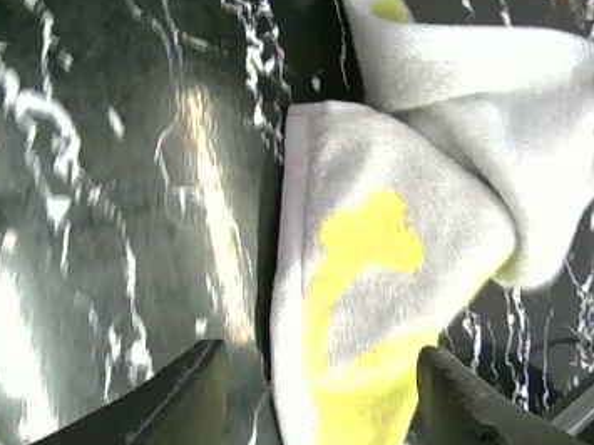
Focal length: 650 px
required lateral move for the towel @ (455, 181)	right
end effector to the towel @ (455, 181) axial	5.7 inches
